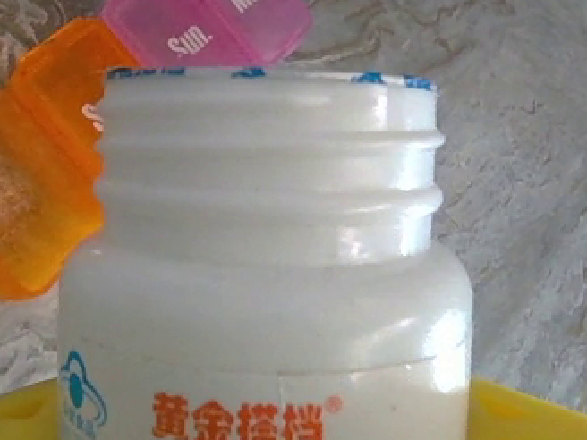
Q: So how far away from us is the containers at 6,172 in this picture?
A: About 14.0 cm
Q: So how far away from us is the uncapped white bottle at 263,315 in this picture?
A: About 6.3 cm
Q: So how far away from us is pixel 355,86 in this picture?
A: About 6.5 cm
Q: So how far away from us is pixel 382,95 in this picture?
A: About 6.7 cm
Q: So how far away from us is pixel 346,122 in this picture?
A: About 6.5 cm
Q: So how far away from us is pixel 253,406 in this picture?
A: About 6.3 cm
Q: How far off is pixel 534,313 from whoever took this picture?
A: About 26.6 cm
